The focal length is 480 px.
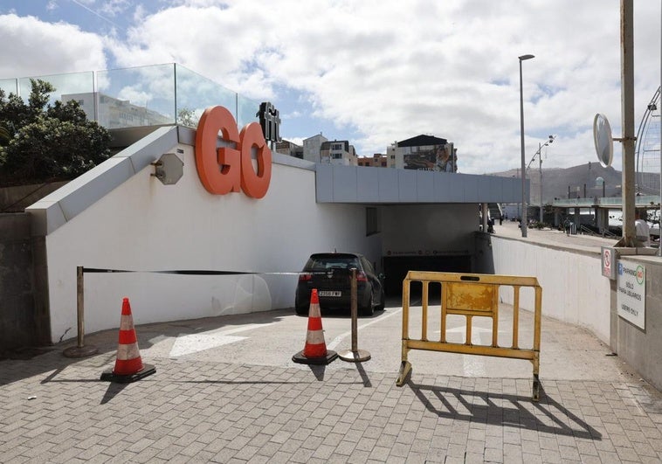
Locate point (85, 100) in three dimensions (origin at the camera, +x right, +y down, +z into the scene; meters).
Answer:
(-5.61, -3.01, 10.91)

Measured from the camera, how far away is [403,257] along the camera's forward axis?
97.1 feet

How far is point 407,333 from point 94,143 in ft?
26.5

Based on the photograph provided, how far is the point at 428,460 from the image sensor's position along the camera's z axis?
329cm

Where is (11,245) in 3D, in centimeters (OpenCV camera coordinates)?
(-377, 15, 566)

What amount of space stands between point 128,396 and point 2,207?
20.3 feet

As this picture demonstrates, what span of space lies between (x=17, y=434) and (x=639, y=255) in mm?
6318

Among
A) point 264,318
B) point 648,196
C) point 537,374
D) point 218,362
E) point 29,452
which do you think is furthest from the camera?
point 648,196

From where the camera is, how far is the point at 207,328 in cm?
778

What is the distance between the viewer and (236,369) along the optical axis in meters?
5.25

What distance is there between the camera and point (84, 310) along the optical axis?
21.6 feet

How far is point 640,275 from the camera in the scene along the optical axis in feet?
16.1

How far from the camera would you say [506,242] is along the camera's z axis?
57.3 ft

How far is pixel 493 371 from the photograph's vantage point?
16.7 feet

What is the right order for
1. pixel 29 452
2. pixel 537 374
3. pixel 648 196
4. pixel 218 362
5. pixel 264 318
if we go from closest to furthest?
pixel 29 452 < pixel 537 374 < pixel 218 362 < pixel 264 318 < pixel 648 196

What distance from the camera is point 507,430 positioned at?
3.75 meters

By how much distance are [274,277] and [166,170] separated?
5787 mm

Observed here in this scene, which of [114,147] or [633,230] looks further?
[114,147]

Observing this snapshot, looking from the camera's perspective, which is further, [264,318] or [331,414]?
[264,318]

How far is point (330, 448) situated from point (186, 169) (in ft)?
23.8

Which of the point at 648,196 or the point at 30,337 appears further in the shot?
the point at 648,196

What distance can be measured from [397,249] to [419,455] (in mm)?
26646

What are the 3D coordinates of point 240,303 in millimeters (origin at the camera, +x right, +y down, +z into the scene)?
(-2151, 1704, 11383)
